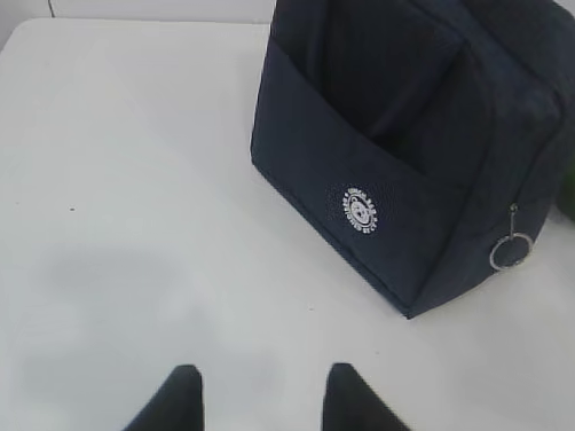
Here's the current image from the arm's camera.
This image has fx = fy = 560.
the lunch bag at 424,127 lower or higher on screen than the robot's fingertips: higher
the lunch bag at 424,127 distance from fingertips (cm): 25.1
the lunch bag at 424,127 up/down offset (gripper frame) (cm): 2.5 up
